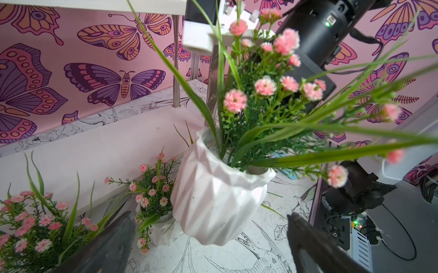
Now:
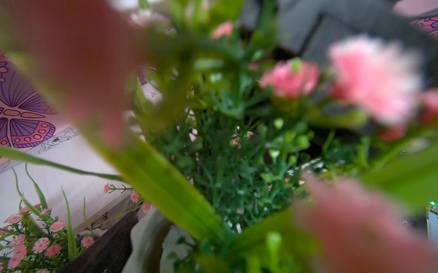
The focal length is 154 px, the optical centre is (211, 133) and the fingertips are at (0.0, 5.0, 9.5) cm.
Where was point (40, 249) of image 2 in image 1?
[45, 223]
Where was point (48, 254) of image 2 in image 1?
[51, 228]
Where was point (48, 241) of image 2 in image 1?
[52, 217]
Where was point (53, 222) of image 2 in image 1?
[54, 204]
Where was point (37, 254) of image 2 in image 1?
[42, 227]
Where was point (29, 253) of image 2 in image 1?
[35, 225]
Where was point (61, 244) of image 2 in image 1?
[64, 221]
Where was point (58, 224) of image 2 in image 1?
[63, 204]
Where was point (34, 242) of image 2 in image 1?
[40, 217]
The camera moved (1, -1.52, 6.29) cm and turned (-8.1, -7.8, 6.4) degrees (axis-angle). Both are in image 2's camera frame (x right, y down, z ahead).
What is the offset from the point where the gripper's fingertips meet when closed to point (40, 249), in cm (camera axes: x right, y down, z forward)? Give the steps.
Same point in image 1: (45, 223)
Lens distortion: small
With the camera's turn undone = (45, 223) rotated by (8.1, 7.8, -6.4) degrees = (101, 201)
Parallax in x = 101 − 40 = 61 px
Pixels from centre = 101 − 211 = -110 px
Depth = (focal length × move right − pixels from centre × move ahead) ÷ parallax = (154 × 1 − (-110) × 6.29) ÷ 61 = (154 − (-691.9)) ÷ 61 = 845.9 ÷ 61 = 13.9 cm
Right of the camera ≈ -15.5 cm
Down from the camera ≈ 9.9 cm
From the fingertips = (right, down, depth) − fingertips = (-15.5, 9.9, 13.9) − (0.0, 5.0, 9.5) = (-15.5, 4.9, 4.4) cm
Between the fingers? no
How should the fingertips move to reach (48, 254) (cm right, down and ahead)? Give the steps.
Same point in image 1: (51, 228)
Lens distortion: small
With the camera's turn undone = (51, 228) rotated by (8.1, 7.8, -6.4) degrees = (107, 205)
Parallax in x = 107 − 48 = 59 px
Pixels from centre = 107 − 211 = -104 px
Depth = (focal length × move right − pixels from centre × move ahead) ÷ parallax = (154 × 1 − (-104) × 6.29) ÷ 59 = (154 − (-654.16)) ÷ 59 = 808.16 ÷ 59 = 13.7 cm
Right of the camera ≈ -14.6 cm
Down from the camera ≈ 10.2 cm
From the fingertips = (right, down, depth) − fingertips = (-14.6, 10.2, 13.7) − (0.0, 5.0, 9.5) = (-14.6, 5.2, 4.2) cm
Between the fingers? no
